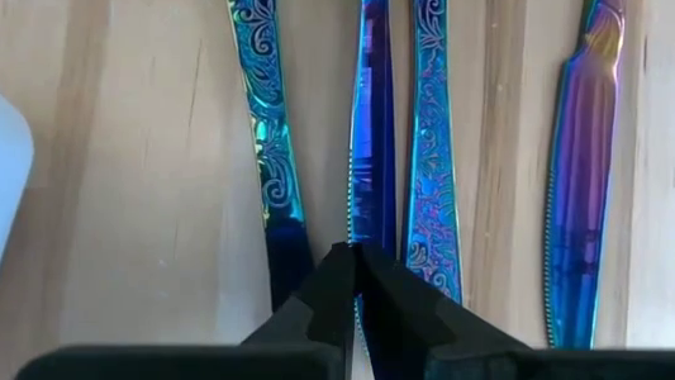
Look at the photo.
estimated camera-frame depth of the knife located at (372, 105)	10.9 centimeters
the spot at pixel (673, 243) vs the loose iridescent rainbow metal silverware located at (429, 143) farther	The spot at pixel (673, 243)
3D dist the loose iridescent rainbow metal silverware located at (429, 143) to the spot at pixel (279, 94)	4.3 centimeters
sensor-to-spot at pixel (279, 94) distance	10.4 centimeters
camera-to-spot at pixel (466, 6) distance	12.5 centimeters
